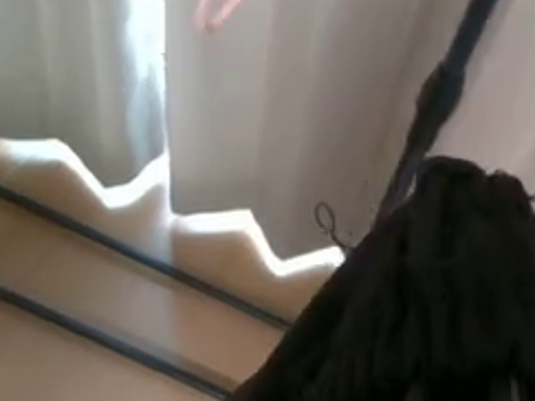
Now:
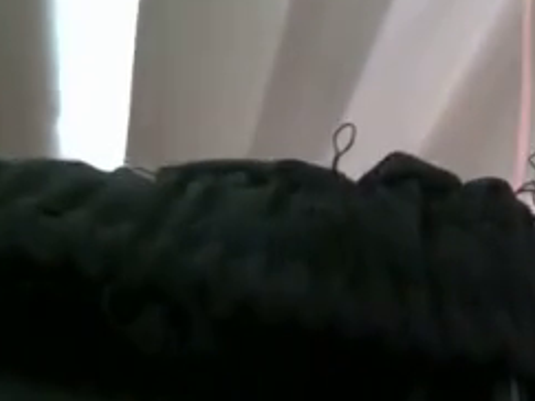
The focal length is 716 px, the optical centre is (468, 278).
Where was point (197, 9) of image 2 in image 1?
out of view
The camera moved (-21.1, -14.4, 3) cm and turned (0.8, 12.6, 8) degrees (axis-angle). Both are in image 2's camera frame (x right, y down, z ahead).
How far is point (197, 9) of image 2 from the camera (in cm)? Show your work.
Same point in image 1: out of view, so can't triangulate
Depth: about 62.2 cm
